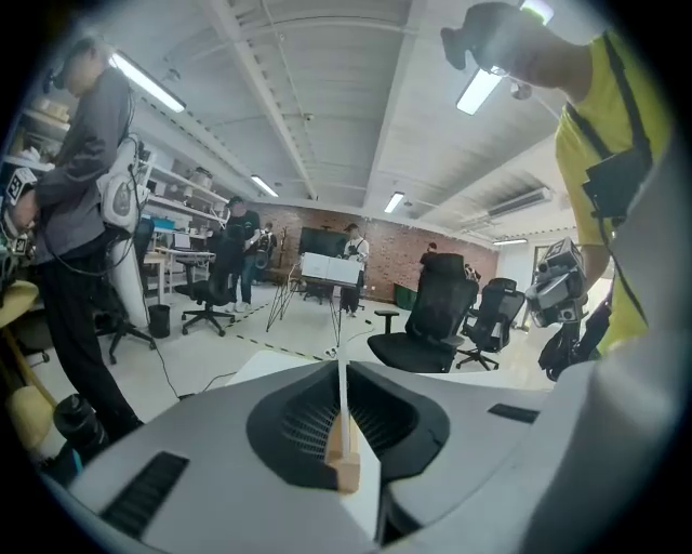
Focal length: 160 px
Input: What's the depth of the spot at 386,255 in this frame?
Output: 4.80 m.
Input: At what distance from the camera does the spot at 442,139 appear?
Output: 1.67 m.
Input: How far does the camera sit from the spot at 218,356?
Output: 1.13 m.
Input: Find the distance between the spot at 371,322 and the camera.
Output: 2.88 m.
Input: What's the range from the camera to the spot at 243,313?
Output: 2.12 m.
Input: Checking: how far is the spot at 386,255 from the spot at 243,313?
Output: 3.96 m.
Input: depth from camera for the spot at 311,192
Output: 4.18 m.
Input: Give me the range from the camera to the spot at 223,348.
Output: 1.25 m.
